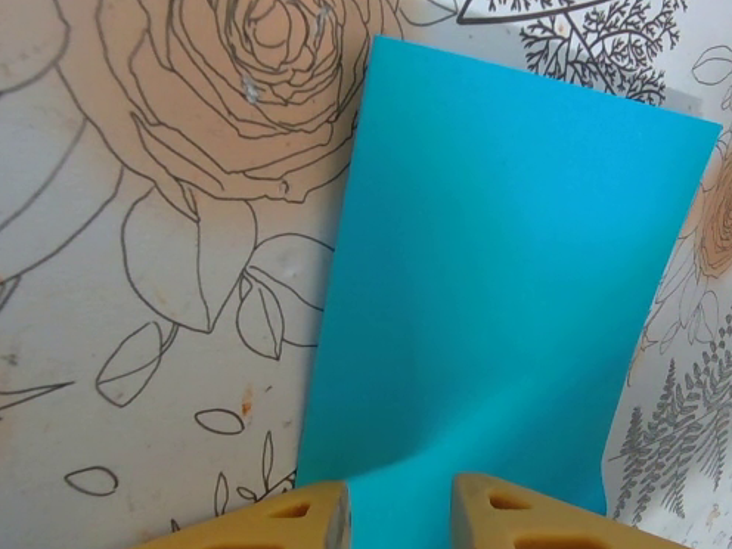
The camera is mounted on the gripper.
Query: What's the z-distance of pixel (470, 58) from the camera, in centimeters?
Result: 8.0 cm
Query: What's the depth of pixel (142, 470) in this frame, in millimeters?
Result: 70 mm
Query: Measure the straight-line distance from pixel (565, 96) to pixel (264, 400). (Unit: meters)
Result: 0.066 m
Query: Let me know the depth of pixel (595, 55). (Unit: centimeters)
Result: 10.0 cm
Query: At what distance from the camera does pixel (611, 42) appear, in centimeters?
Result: 10.2 cm
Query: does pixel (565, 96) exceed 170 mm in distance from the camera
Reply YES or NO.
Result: NO
